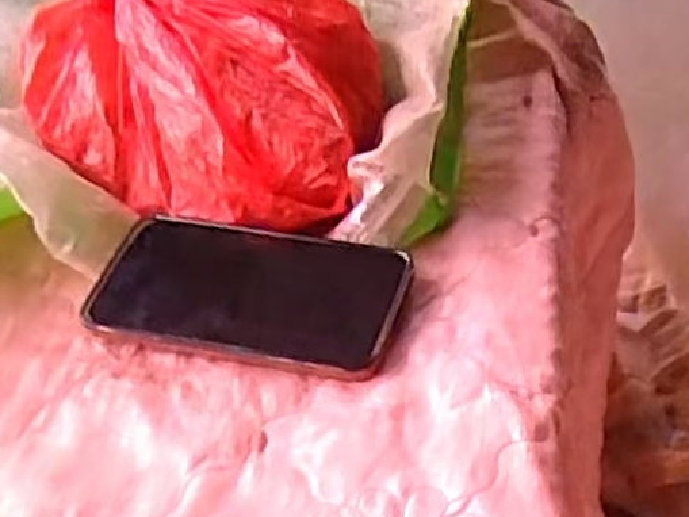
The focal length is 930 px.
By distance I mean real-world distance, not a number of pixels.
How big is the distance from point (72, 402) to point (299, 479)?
0.133 metres

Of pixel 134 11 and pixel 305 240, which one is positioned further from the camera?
pixel 134 11

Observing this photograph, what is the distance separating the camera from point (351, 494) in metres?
0.414

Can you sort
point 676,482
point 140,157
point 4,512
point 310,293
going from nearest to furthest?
point 4,512 < point 310,293 < point 140,157 < point 676,482

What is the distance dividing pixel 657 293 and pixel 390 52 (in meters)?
0.325

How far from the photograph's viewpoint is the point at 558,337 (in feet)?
1.514

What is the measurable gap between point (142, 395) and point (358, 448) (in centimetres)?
11.8

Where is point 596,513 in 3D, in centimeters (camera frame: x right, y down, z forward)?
(17.0, 17.4, 60.6)

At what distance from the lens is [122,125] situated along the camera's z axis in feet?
1.895

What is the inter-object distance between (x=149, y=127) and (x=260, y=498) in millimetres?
237

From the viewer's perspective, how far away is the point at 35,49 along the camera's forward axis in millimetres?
633

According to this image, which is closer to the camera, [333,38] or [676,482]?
[333,38]

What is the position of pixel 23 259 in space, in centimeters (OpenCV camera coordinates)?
(-17.9, 0.2, 59.3)

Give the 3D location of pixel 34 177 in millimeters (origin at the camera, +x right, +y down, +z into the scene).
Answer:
(-157, -41, 543)

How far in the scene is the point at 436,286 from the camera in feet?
1.629

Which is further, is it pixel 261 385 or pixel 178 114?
pixel 178 114

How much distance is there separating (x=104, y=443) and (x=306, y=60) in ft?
0.779

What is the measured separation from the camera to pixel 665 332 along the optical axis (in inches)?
29.07

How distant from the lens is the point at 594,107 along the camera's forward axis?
660 millimetres

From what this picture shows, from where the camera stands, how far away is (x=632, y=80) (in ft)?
4.755

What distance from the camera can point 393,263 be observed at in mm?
492

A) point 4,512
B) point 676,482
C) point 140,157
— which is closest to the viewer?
point 4,512

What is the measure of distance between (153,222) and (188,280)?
4.4 centimetres
